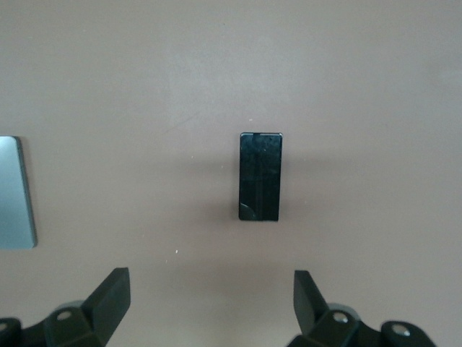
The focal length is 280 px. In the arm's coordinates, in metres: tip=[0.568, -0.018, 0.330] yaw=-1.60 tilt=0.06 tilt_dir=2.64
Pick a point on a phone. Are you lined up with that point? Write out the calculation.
Phone: at (260, 147)
Going straight down, the gripper lands at: (230, 176)
Offset right in the image: about 0.053 m
Offset up in the image: about 0.050 m
Image right, in the arm's axes = (cos(yaw), sin(yaw)) = (cos(-1.60), sin(-1.60)) = (-0.029, -1.000)
Image up, in the arm's axes = (-sin(yaw), cos(yaw)) = (1.000, -0.029)
Move = offset right * image right + offset up * image up = 0.053 * (-0.029, -1.000) + 0.050 * (1.000, -0.029) = (0.048, -0.054) m
Target = tip + move = (0.568, -0.018) + (0.048, -0.054) = (0.616, -0.072) m
Distance to move = sqrt(0.048^2 + (-0.054)^2) = 0.072 m
Lined up (within 0.02 m)? 0.072 >= 0.02, so no
